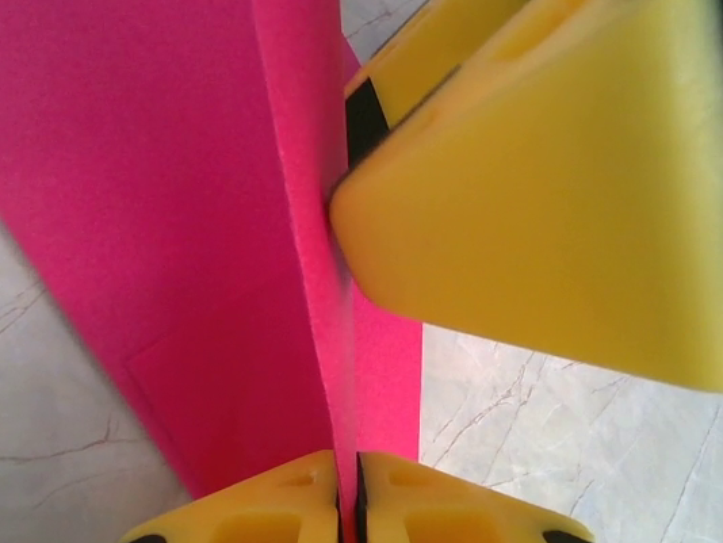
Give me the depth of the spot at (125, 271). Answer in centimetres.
8.8 cm

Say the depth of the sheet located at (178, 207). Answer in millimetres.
92 mm

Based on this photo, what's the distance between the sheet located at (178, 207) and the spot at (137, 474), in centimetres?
4.5 cm

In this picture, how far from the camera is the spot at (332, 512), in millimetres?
68 mm

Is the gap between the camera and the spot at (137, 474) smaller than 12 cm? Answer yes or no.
yes

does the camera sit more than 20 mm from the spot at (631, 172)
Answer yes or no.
yes

